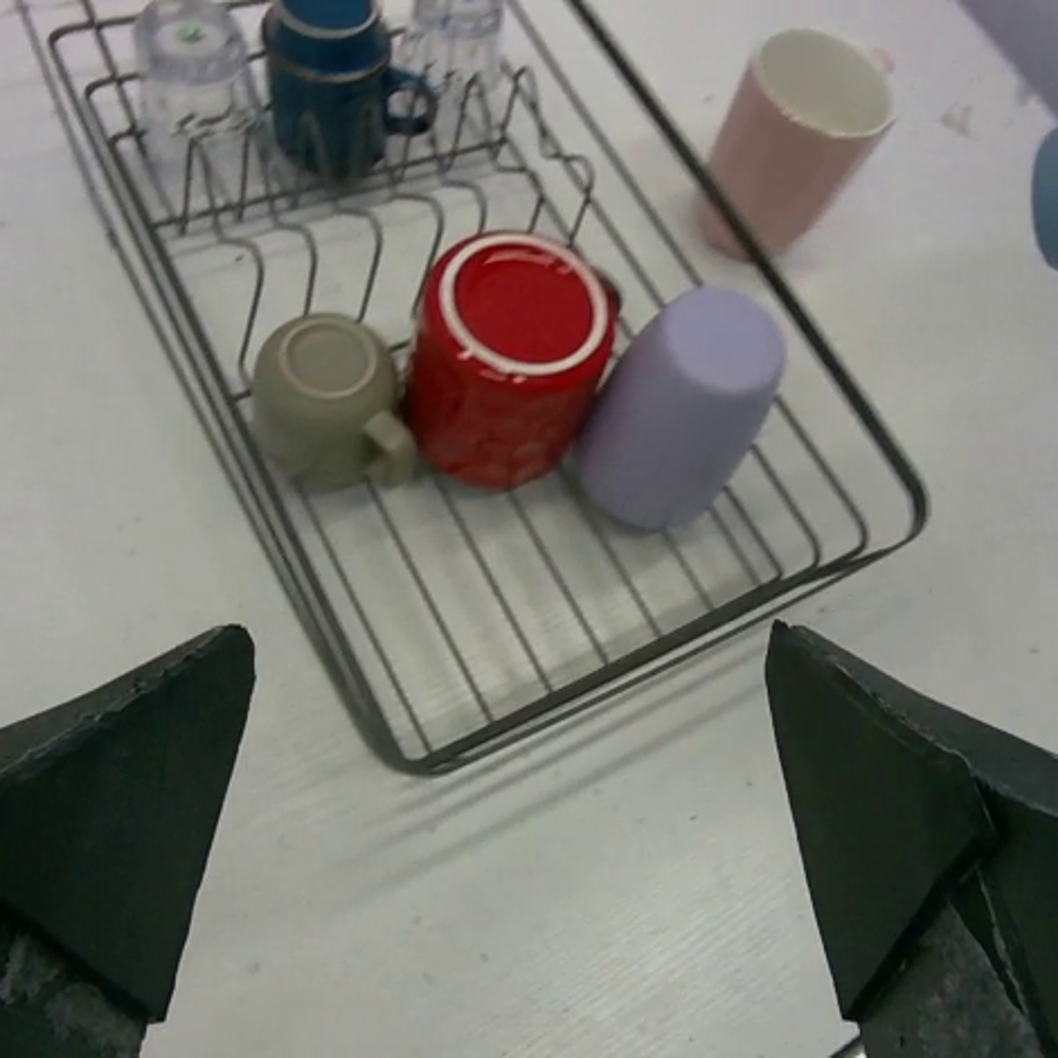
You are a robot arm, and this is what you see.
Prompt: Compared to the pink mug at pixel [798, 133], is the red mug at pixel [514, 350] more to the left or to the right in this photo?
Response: Left.

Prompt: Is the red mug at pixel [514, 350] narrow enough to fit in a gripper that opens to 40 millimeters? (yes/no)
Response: No.

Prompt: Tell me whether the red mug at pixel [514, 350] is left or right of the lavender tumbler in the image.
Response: Left.

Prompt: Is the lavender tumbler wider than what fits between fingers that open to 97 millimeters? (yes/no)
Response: No.

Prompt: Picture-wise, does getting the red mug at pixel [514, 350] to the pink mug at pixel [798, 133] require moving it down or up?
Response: Up.

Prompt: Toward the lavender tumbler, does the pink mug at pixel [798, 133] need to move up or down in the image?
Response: Down.

